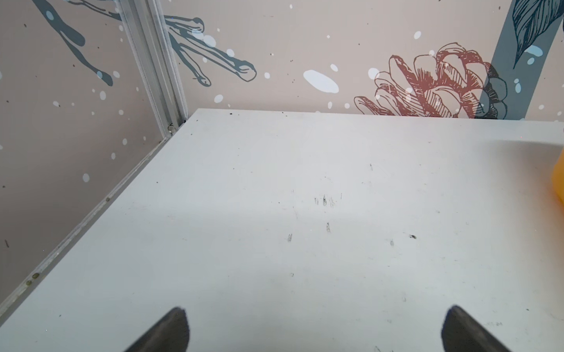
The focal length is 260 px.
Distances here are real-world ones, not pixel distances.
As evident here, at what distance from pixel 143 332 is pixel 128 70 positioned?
1.193 feet

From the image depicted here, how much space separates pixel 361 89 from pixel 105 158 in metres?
0.403

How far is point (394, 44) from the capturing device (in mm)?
400

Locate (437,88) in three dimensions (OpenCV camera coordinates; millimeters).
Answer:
(271, -142, 423)

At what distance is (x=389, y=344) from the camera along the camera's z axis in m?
0.182

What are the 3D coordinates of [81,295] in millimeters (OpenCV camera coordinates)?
(-156, 89, 232)

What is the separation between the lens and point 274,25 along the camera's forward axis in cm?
41.7

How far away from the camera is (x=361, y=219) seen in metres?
0.269

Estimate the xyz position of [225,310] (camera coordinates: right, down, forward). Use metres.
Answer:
(-0.041, 0.097, 0.213)

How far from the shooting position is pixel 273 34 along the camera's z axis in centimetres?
42.4

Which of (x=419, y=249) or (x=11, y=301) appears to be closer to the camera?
(x=419, y=249)

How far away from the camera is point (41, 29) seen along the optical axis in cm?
31.0

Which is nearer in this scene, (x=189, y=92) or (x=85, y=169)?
(x=85, y=169)

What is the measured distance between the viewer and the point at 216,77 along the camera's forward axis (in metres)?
0.478

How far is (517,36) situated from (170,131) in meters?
0.602

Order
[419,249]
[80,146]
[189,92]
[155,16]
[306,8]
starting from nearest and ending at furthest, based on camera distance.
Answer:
1. [419,249]
2. [80,146]
3. [306,8]
4. [155,16]
5. [189,92]

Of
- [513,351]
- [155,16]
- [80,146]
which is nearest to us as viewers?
[513,351]

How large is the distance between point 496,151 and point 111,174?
553mm

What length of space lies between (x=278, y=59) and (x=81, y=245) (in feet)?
1.145

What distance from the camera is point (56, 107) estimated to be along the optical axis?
0.330 meters

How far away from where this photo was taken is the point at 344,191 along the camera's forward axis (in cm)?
30.3

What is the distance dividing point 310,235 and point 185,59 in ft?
1.222

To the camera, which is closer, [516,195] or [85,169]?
[516,195]
